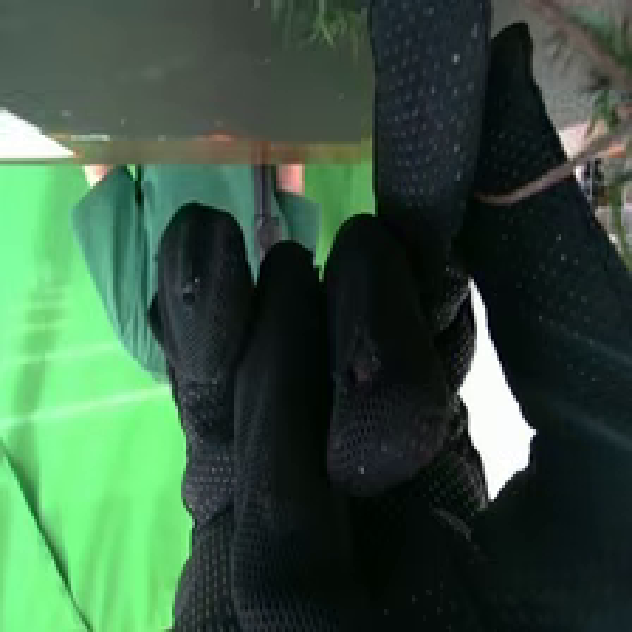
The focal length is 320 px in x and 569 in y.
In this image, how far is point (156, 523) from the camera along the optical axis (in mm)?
1153

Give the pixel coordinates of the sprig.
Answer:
(543, 181)

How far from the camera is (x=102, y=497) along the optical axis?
1.068 m

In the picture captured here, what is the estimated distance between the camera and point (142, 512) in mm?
1131

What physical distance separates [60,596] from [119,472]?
0.266 m

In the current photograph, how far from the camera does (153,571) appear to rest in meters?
1.158

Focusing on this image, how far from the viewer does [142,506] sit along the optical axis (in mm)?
1130

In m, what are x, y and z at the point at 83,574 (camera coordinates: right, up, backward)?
(-0.790, -0.491, -1.057)

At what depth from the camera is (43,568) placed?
3.290 feet

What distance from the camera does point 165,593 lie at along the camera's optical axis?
3.854ft

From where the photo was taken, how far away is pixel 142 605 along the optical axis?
1.145m

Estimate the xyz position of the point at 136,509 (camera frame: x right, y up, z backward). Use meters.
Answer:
(-0.647, -0.391, -1.122)
